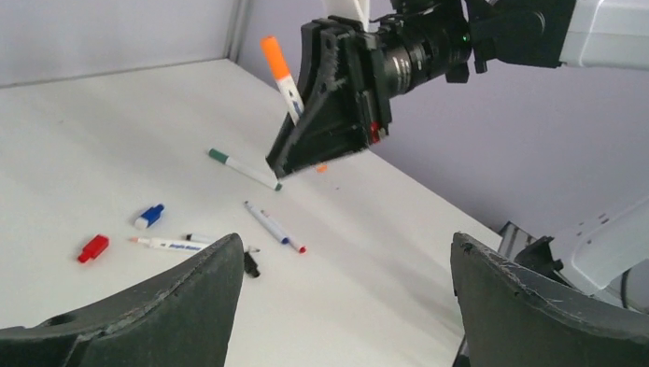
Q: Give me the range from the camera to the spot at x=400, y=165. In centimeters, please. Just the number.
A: 84.3
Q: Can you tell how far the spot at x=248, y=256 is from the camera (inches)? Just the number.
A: 18.9
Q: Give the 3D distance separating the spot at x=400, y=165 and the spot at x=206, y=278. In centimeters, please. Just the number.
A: 75.9
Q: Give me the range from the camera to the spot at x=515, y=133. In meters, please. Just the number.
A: 0.703
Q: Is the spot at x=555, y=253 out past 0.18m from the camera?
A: Yes
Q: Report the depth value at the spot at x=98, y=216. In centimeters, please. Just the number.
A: 46.9
